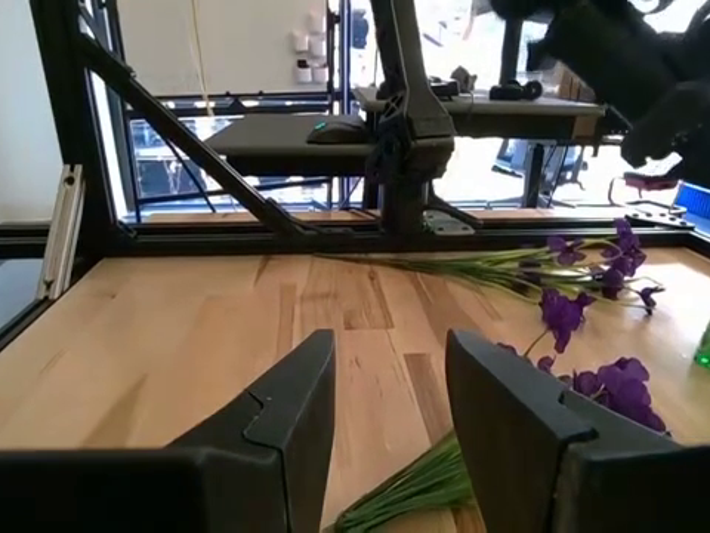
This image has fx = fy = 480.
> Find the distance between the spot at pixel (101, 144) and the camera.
Approximately 0.520 metres.
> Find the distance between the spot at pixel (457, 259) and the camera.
Approximately 0.541 metres.
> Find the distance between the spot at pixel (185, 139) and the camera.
Approximately 0.526 metres.
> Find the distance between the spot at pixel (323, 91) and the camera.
Approximately 2.866 metres.
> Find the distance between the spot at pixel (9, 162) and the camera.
Approximately 2.919 metres.
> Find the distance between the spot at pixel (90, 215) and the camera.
Approximately 0.536 metres.
